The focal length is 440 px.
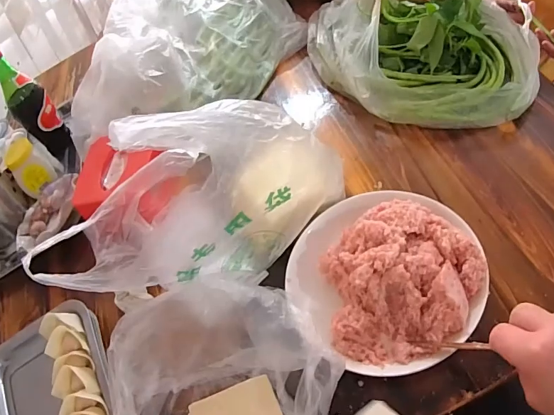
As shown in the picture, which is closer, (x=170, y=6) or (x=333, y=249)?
(x=333, y=249)

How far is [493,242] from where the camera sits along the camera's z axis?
43.0 centimetres

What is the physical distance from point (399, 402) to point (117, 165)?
0.445 metres

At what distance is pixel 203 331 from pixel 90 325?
0.535 feet

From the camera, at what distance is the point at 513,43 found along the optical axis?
1.759 feet

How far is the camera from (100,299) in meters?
0.527

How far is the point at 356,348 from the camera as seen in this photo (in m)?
0.386

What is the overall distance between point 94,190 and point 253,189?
27.4 centimetres

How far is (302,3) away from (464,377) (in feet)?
2.505

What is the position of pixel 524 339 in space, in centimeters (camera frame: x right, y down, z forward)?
(16.3, 9.1, 24.9)

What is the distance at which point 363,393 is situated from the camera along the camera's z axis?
38.0 cm

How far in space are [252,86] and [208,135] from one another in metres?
0.358

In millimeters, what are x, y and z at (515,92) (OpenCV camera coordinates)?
(311, -159, 506)

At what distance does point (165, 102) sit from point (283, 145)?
11.20 inches

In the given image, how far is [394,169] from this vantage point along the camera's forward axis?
0.519 meters

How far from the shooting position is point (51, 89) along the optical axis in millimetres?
902

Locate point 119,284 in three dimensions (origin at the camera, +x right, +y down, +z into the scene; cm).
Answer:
(-15.9, 7.4, 40.9)

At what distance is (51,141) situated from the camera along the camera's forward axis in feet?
2.385

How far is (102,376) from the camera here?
1.419 feet
